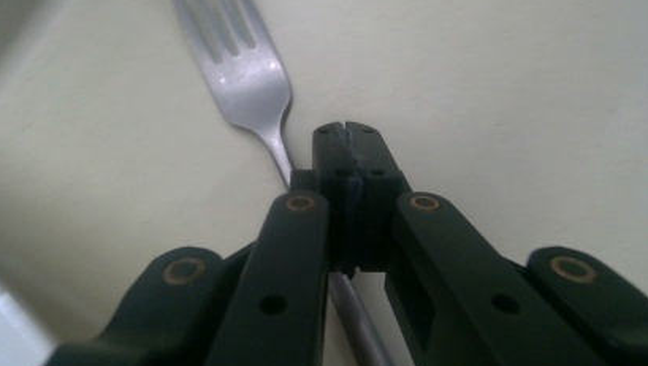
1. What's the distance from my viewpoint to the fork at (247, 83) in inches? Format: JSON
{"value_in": 4.3}
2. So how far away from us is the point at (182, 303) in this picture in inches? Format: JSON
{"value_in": 2.2}
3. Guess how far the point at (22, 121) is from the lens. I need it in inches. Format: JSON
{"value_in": 4.2}
